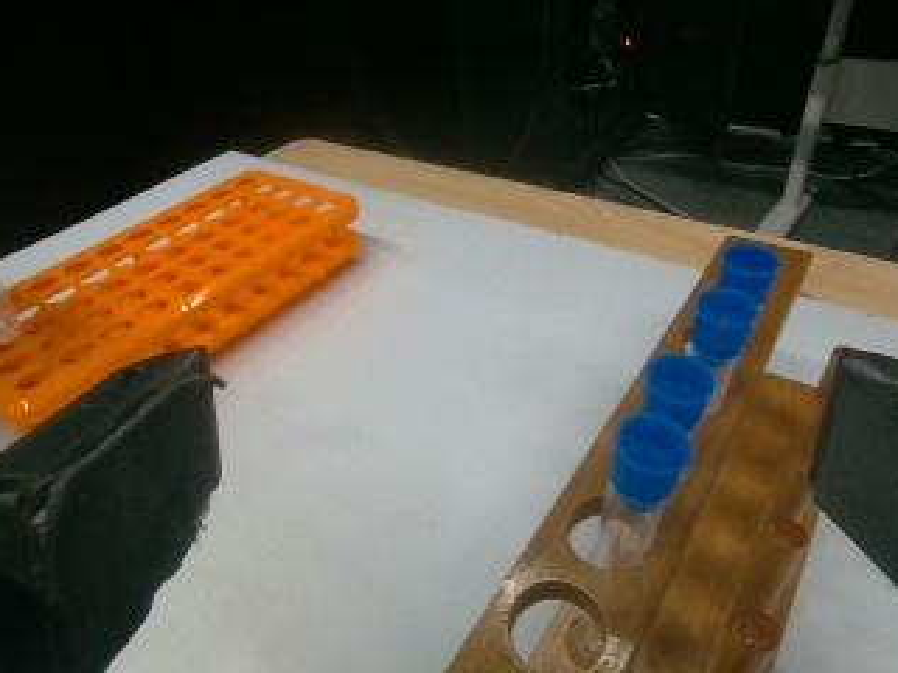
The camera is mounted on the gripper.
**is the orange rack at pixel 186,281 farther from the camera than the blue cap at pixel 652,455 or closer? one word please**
farther

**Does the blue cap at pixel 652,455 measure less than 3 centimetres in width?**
yes

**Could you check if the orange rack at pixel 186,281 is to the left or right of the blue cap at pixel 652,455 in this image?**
left

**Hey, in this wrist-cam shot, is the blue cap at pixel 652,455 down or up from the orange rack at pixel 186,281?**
down

